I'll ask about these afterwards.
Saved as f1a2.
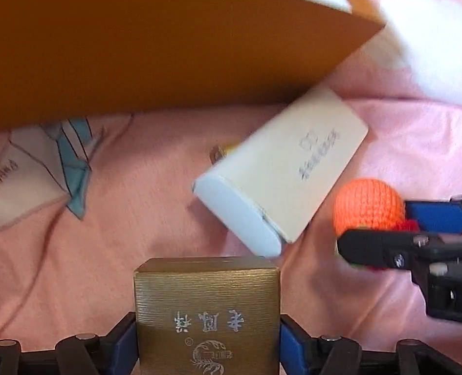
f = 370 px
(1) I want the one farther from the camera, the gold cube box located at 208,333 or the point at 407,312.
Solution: Farther: the point at 407,312
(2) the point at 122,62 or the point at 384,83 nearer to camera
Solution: the point at 122,62
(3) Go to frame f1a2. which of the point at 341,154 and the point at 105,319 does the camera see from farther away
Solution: The point at 341,154 is the more distant one.
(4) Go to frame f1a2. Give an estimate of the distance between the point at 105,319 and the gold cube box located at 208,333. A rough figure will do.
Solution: Around 9 centimeters.
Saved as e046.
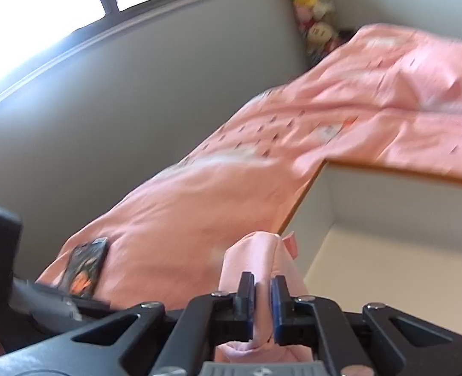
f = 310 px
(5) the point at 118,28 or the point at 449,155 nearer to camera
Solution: I'd say the point at 449,155.
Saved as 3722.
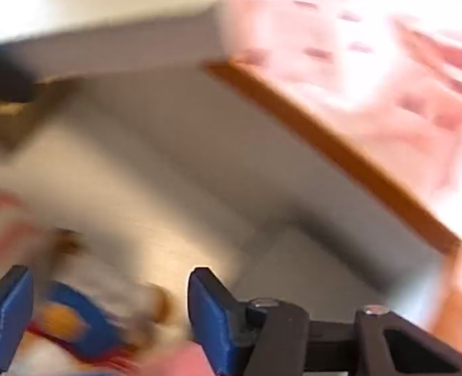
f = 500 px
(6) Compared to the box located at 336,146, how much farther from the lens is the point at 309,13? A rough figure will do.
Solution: 14 centimeters farther.
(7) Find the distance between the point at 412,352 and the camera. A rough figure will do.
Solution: The point at 412,352 sits about 8 centimeters away.
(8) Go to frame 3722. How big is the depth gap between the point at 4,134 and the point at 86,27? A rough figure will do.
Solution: It's 16 centimeters farther away.
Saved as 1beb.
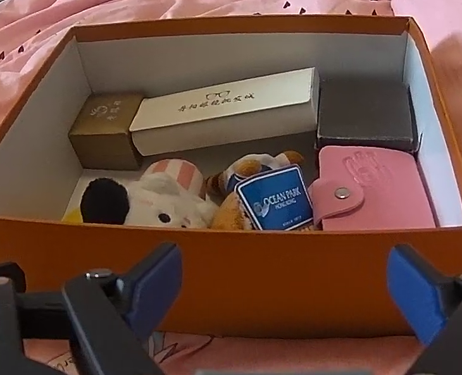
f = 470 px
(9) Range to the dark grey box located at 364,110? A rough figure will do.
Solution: Its depth is about 35 centimeters.
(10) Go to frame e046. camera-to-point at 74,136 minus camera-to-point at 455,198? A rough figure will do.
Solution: About 95 centimeters.
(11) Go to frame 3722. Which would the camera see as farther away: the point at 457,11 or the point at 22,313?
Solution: Farther: the point at 457,11
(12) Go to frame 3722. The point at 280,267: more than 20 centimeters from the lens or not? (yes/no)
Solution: yes
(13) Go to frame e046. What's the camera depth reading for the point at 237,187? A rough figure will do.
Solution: The camera is 47 centimeters from the point at 237,187.
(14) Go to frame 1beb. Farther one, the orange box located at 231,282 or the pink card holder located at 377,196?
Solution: the pink card holder
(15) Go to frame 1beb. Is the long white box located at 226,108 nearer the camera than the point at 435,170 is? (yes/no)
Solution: no
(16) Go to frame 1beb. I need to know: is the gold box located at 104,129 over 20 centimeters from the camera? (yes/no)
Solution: yes
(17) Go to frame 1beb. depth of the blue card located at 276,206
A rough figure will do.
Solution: It's roughly 28 centimeters from the lens.
